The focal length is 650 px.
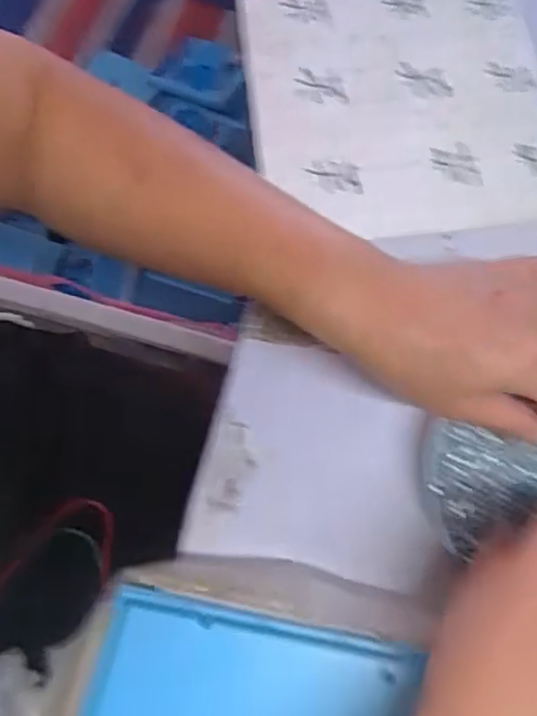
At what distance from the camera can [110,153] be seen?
0.321 m

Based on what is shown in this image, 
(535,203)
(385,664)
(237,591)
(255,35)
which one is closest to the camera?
(385,664)

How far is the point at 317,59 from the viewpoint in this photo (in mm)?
445

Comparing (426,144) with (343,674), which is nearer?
(343,674)

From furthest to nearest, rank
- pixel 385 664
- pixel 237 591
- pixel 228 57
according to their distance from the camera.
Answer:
pixel 228 57 > pixel 237 591 > pixel 385 664

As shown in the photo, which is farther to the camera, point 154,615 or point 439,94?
point 439,94

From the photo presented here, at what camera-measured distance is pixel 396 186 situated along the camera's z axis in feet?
1.361

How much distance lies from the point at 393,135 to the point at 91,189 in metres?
0.206

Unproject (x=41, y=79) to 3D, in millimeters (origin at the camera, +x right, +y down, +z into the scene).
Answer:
(-111, -139, 326)

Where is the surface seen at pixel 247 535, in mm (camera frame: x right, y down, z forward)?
(-8, 91, 378)

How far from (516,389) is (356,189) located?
0.601 feet

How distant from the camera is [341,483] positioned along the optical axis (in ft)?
1.239

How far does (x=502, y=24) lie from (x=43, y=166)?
34.5cm

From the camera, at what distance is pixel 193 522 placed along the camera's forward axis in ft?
1.250

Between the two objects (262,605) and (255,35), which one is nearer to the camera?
(262,605)

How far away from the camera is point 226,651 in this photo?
0.313 meters

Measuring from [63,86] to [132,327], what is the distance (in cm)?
36.5

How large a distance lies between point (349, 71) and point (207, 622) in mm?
350

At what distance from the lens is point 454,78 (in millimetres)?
433

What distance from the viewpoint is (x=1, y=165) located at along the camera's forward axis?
1.067ft

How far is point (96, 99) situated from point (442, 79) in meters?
0.244

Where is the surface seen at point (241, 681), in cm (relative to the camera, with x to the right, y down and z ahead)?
(-0.8, 13.4, 31.1)

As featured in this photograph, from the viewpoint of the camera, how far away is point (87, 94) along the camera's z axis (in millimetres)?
333
